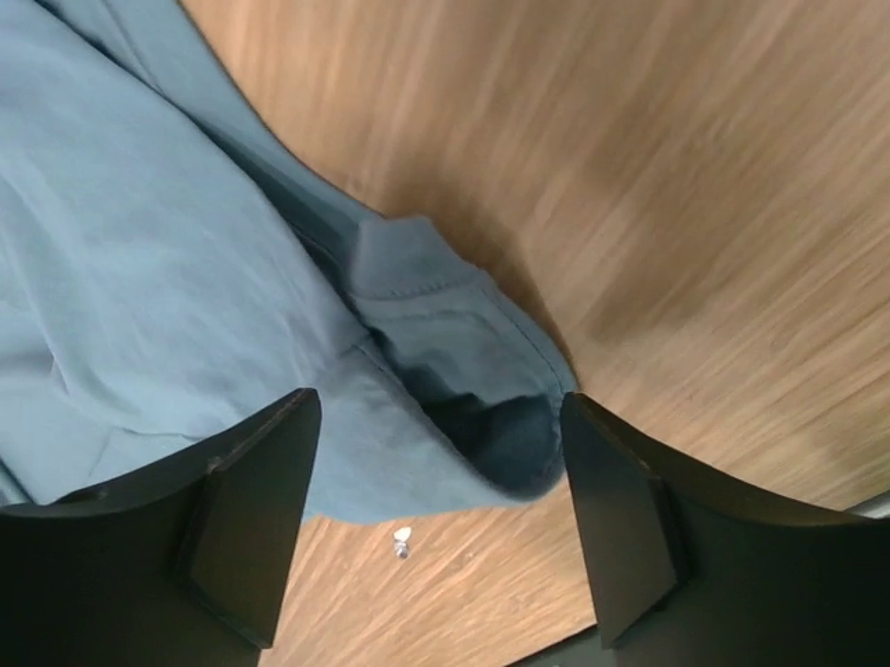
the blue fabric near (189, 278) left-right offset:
Left: 9.0 cm.
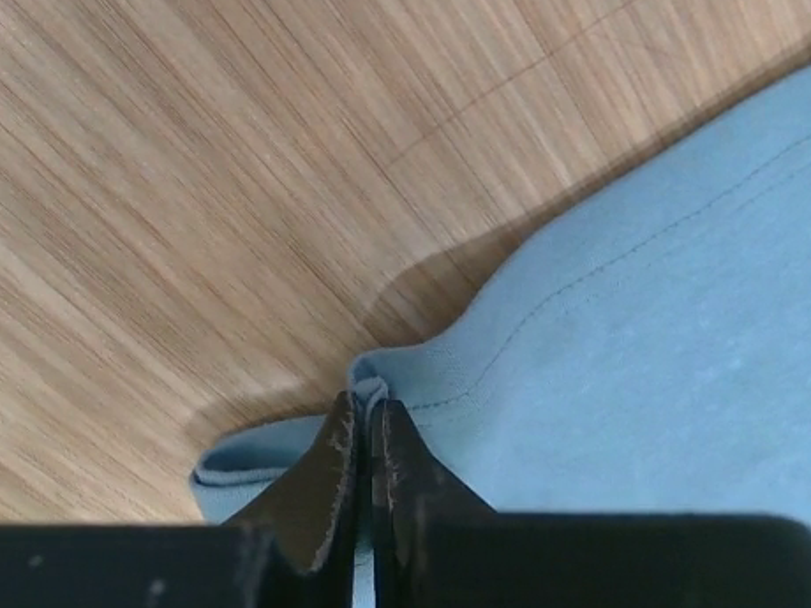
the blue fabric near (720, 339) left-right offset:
Right: 8.5 cm.
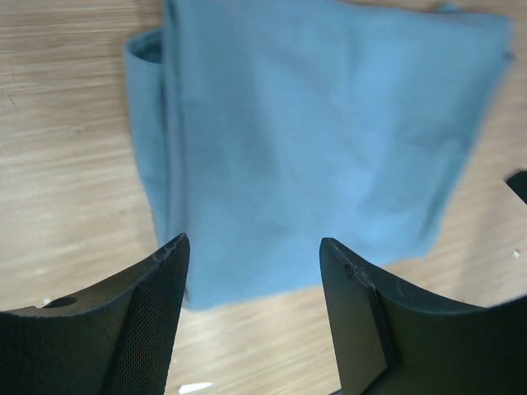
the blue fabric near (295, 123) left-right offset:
Right: 2.5 cm.
